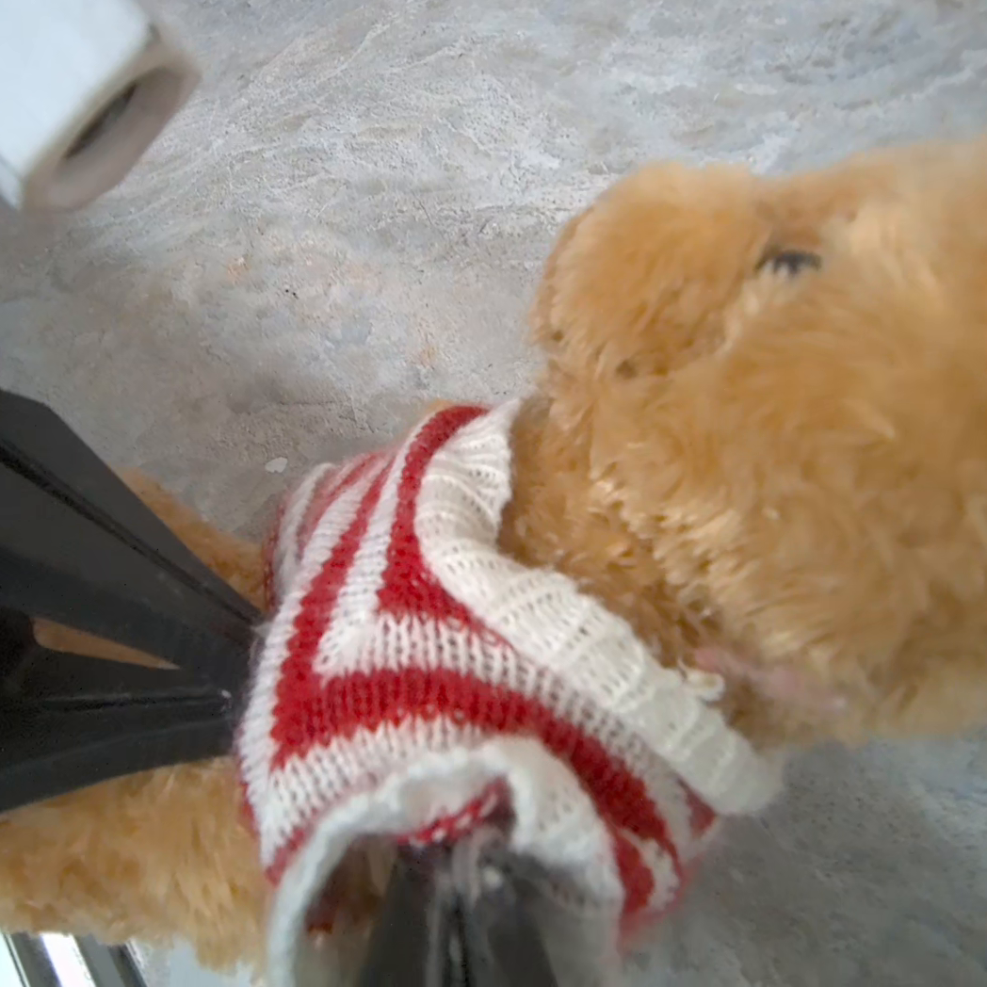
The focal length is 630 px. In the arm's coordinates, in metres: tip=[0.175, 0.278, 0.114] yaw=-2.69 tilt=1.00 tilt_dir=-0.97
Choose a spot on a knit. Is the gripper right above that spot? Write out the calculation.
Knit: pixel (457, 698)
Where the gripper would land: (432, 830)
Error right in the picture ≈ 0.007 m
Error up in the picture ≈ 0.013 m
Picture right, in the arm's axes = (cos(yaw), sin(yaw)) = (cos(-2.69), sin(-2.69)) = (-0.900, -0.436)
Picture up, in the arm's axes = (-sin(yaw), cos(yaw)) = (0.436, -0.900)
Move = error right × picture right + error up × picture up = 0.007 × (-0.900, -0.436) + 0.013 × (0.436, -0.900) = (-0.001, -0.015) m
New position = tip + move = (0.175, 0.278) + (-0.001, -0.015) = (0.174, 0.263) m
Length of the move = √((-0.001)² + (-0.015)²) = 0.015 m
Lined up (within 0.02 m)? 0.015 < 0.02, so yes
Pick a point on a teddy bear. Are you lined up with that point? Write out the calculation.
Teddy bear: pixel (940, 404)
Where the gripper would land: (432, 830)
Error right in the picture ≈ 0.075 m
Error up in the picture ≈ 0.044 m
Picture right, in the arm's axes = (cos(yaw), sin(yaw)) = (cos(-2.69), sin(-2.69)) = (-0.900, -0.436)
Picture up, in the arm's axes = (-sin(yaw), cos(yaw)) = (0.436, -0.900)
Move = error right × picture right + error up × picture up = 0.075 × (-0.900, -0.436) + 0.044 × (0.436, -0.900) = (-0.048, -0.072) m
New position = tip + move = (0.175, 0.278) + (-0.048, -0.072) = (0.127, 0.206) m
Length of the move = √((-0.048)² + (-0.072)²) = 0.087 m
Lined up (within 0.02 m)? 0.087 ≥ 0.02, so no
